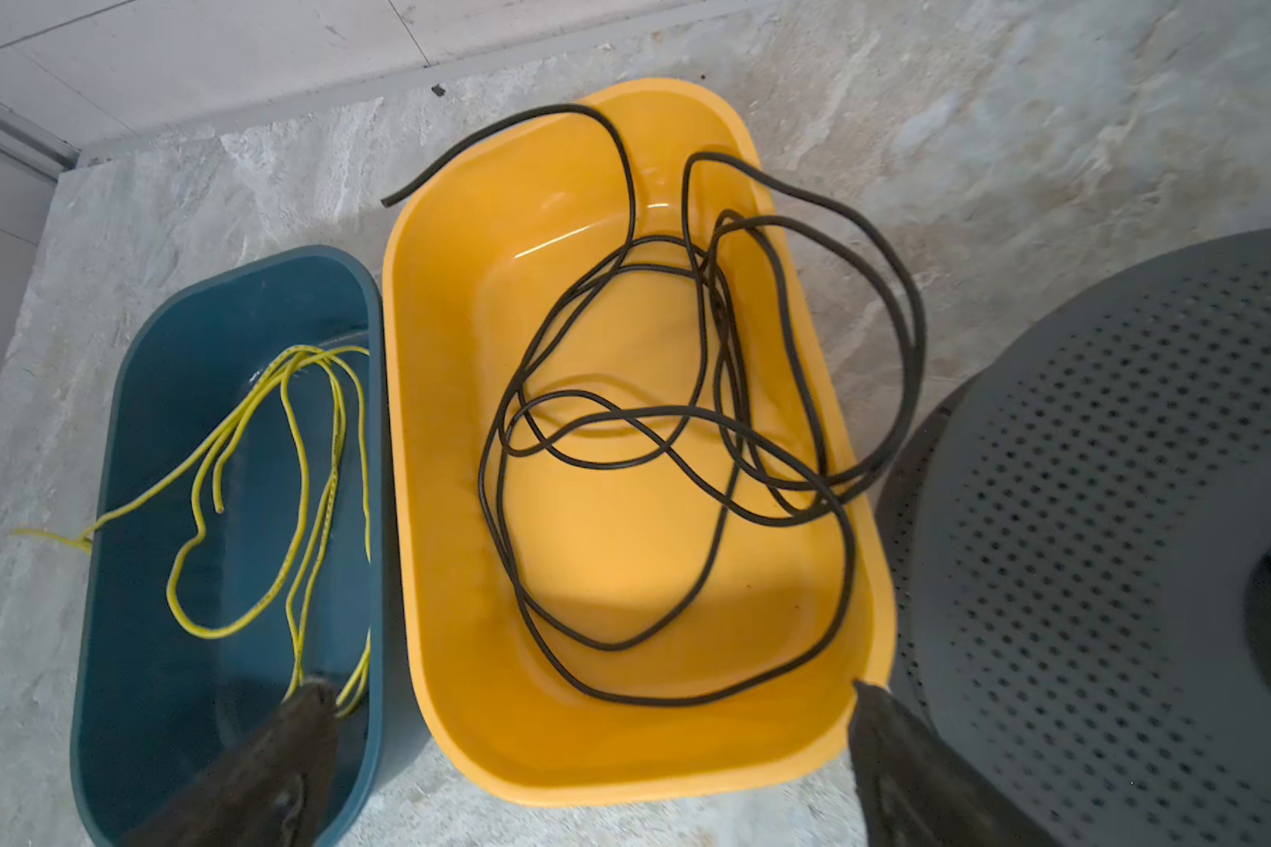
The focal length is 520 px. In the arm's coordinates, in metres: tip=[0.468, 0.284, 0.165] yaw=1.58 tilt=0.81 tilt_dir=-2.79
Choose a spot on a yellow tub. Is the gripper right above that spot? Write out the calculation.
Yellow tub: pixel (637, 770)
Spot straight below the gripper: (694, 637)
Offset right in the picture ≈ -0.012 m
Offset up in the picture ≈ -0.033 m
Picture right, in the arm's axes = (cos(yaw), sin(yaw)) = (cos(1.58), sin(1.58)) = (-0.009, 1.000)
Picture up, in the arm's axes = (-sin(yaw), cos(yaw)) = (-1.000, -0.009)
Move = offset right · picture right + offset up · picture up = -0.012 · (-0.009, 1.000) + (-0.033) · (-1.000, -0.009) = (0.033, -0.012) m
Target = tip + move = (0.468, 0.284) + (0.033, -0.012) = (0.501, 0.272) m
Length of the move = √(0.033² + (-0.012)²) = 0.035 m
Lined up (within 0.02 m)? 0.035 ≥ 0.02, so no
